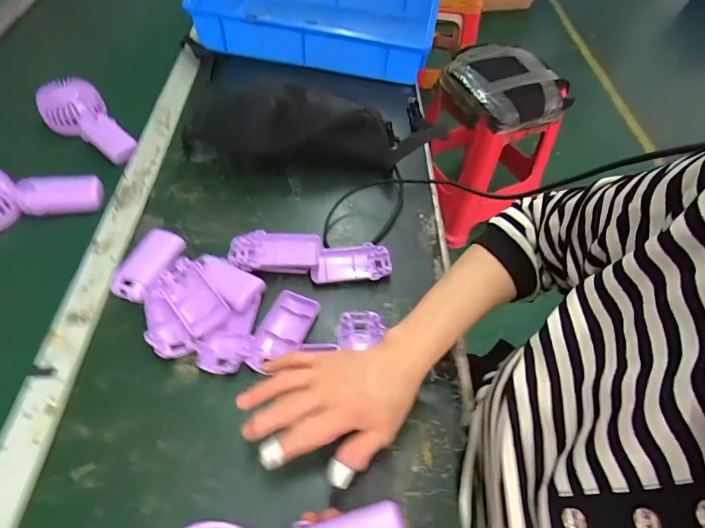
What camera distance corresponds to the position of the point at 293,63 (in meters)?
0.77

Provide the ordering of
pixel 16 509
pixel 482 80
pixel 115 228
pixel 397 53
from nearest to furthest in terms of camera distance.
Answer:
pixel 16 509
pixel 115 228
pixel 397 53
pixel 482 80

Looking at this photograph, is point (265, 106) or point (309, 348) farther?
point (265, 106)

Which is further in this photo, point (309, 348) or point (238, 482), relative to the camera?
point (309, 348)

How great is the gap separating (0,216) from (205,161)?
0.26 meters

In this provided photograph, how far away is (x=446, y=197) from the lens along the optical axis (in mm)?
1359

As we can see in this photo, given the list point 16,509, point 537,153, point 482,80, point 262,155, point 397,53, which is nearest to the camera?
point 16,509

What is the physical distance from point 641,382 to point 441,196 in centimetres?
118.1

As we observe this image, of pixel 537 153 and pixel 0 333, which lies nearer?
pixel 0 333

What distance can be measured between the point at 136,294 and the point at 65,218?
0.699 feet

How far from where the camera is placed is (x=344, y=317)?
0.44 metres

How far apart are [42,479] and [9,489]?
0.083 ft

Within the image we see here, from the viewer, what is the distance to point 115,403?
1.288ft

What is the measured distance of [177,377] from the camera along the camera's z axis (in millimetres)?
409

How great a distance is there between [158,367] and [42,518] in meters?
0.14

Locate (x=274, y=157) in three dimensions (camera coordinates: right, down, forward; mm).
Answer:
(-112, -154, 589)

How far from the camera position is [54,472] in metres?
0.35

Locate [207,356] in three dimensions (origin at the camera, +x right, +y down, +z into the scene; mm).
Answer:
(-148, 95, 416)

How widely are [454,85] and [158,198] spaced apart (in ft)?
3.26

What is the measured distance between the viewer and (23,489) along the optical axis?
13.61 inches

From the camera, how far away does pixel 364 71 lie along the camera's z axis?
74.3cm

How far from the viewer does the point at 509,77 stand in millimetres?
1209

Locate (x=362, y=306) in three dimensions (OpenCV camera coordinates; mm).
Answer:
(12, 50, 479)
